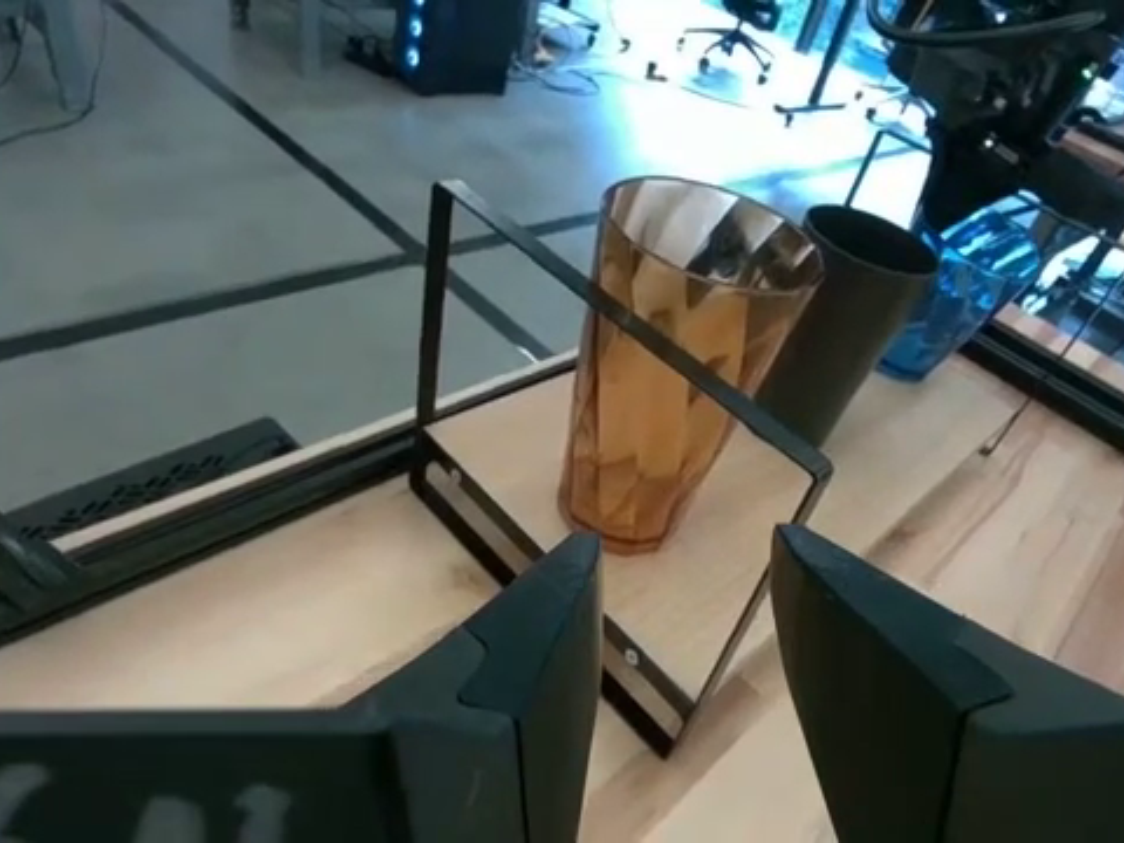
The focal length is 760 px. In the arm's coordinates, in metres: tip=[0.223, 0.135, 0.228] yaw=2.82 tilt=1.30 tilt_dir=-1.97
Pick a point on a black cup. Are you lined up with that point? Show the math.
Black cup: pixel (837, 366)
Where the gripper would land if lowered straight down: below the picture
Gap right in the picture ≈ 0.148 m
Gap up in the picture ≈ 0.287 m
Picture right, in the arm's axes = (cos(yaw), sin(yaw)) = (cos(2.82), sin(2.82)) = (-0.949, 0.316)
Picture up, in the arm's axes = (-sin(yaw), cos(yaw)) = (-0.316, -0.949)
Move = gap right × picture right + gap up × picture up = 0.148 × (-0.949, 0.316) + 0.287 × (-0.316, -0.949) = (-0.231, -0.226) m
Target = tip + move = (0.223, 0.135) + (-0.231, -0.226) = (-0.008, -0.091) m
Distance to move = √((-0.231)² + (-0.226)²) = 0.323 m
Lined up (within 0.02 m)? 0.323 ≥ 0.02, so no
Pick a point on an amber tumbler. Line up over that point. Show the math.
Amber tumbler: pixel (713, 235)
Where the gripper would land if lowered straight down: below the picture
Gap right in the picture ≈ 0.043 m
Gap up in the picture ≈ 0.238 m
Picture right, in the arm's axes = (cos(yaw), sin(yaw)) = (cos(2.82), sin(2.82)) = (-0.949, 0.316)
Picture up, in the arm's axes = (-sin(yaw), cos(yaw)) = (-0.316, -0.949)
Move = gap right × picture right + gap up × picture up = 0.043 × (-0.949, 0.316) + 0.238 × (-0.316, -0.949) = (-0.116, -0.212) m
Target = tip + move = (0.223, 0.135) + (-0.116, -0.212) = (0.107, -0.077) m
Distance to move = √((-0.116)² + (-0.212)²) = 0.242 m
Lined up to begin with (within 0.02 m)? 0.242 ≥ 0.02, so no
